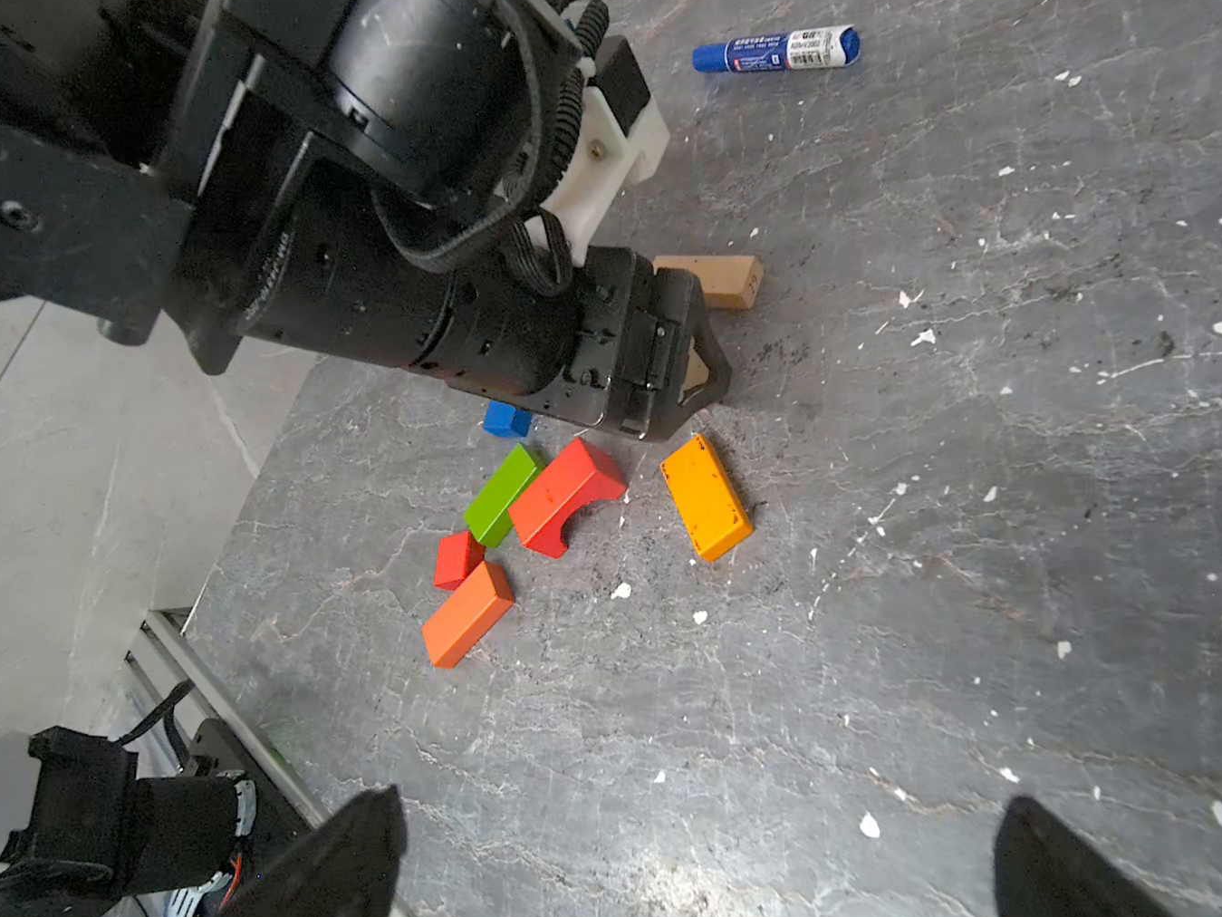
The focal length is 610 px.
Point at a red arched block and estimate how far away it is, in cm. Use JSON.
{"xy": [580, 478], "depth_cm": 33.8}
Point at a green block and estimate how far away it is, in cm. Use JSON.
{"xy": [489, 512], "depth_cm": 38.7}
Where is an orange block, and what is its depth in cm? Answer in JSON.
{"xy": [465, 618], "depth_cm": 36.8}
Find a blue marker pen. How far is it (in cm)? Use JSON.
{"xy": [821, 48], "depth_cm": 37.3}
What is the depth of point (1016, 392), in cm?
26.3
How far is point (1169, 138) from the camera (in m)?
0.267
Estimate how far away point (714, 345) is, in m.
0.286
